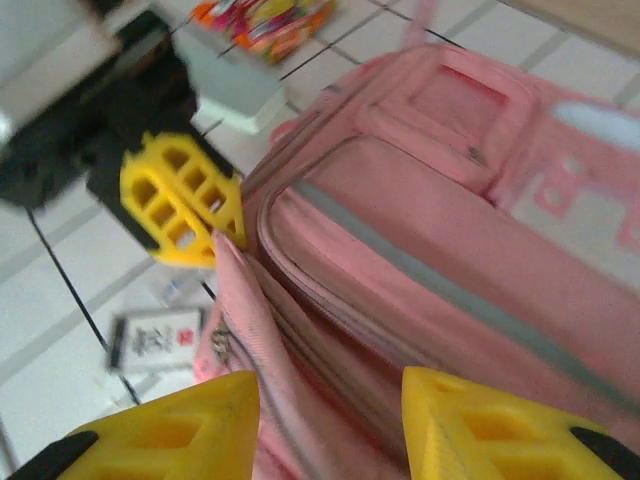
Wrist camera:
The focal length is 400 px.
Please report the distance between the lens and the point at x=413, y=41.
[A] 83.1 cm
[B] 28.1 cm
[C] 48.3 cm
C
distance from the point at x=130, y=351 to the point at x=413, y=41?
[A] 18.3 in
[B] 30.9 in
A
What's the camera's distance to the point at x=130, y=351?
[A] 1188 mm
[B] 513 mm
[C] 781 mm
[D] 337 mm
D
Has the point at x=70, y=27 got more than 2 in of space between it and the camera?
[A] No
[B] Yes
B
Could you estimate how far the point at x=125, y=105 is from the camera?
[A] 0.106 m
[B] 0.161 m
B
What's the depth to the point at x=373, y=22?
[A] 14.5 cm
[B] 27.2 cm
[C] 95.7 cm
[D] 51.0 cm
D
